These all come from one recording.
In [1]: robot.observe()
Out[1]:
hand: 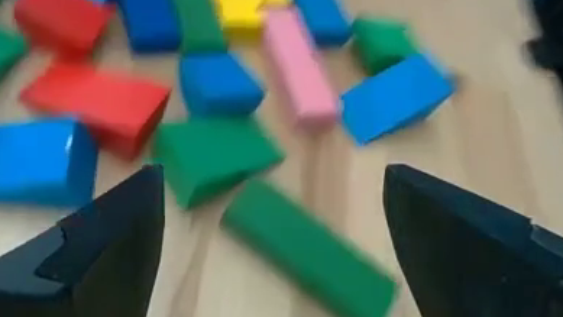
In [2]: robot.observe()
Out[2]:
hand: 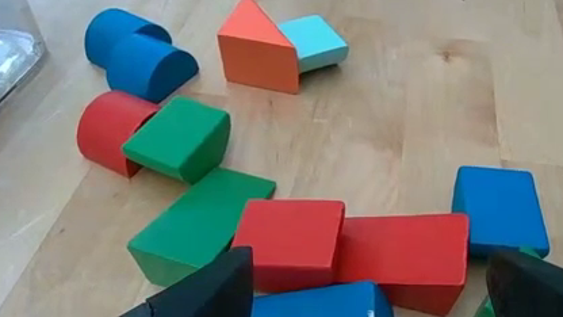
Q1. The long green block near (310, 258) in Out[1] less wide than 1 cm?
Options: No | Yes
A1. No

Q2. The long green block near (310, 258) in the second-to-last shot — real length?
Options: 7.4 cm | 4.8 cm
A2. 7.4 cm

